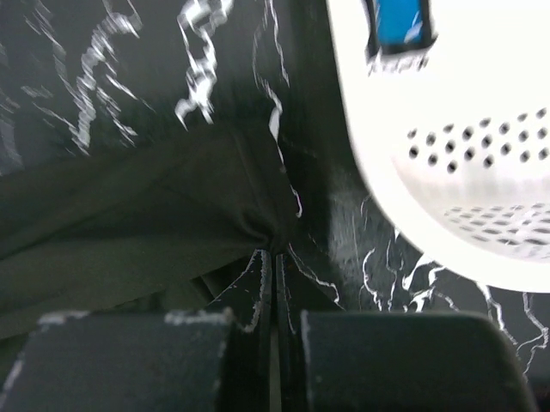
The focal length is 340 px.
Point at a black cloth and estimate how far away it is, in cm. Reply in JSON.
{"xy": [106, 231], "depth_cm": 19.5}
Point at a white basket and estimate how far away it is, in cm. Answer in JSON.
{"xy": [449, 139], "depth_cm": 19.3}
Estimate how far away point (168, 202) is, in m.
0.19
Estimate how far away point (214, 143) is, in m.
0.19
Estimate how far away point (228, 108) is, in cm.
19.9
